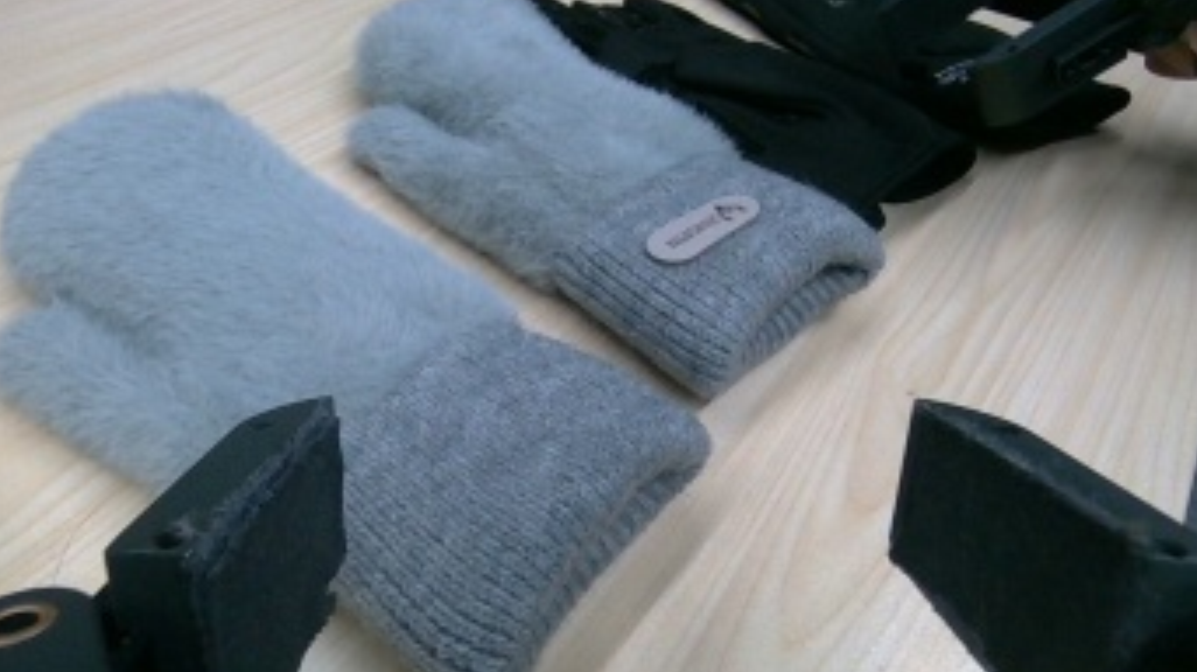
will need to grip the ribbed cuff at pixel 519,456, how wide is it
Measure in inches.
roughly 2.4 inches
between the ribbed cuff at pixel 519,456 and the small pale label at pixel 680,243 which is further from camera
the small pale label
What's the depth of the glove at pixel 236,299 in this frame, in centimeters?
roughly 19.3 centimeters
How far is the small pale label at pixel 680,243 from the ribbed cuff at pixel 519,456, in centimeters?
roughly 8.4 centimeters
